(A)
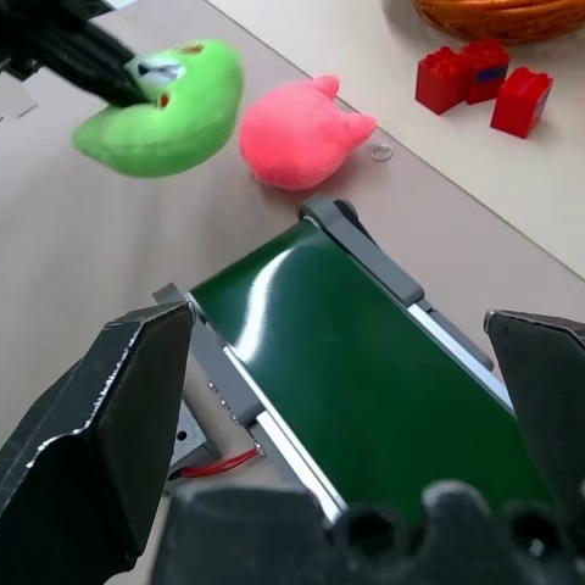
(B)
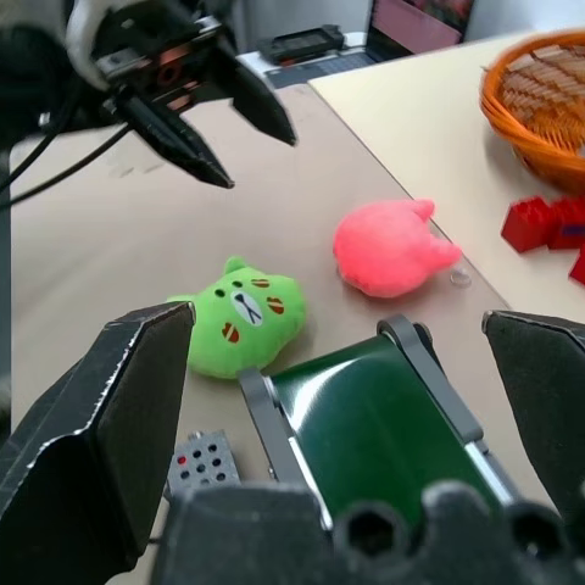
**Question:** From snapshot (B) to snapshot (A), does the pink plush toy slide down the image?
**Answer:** No

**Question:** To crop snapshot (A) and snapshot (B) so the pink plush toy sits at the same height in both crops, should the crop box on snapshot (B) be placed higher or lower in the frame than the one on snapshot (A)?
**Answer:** Lower

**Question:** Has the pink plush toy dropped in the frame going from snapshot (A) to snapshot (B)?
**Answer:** Yes

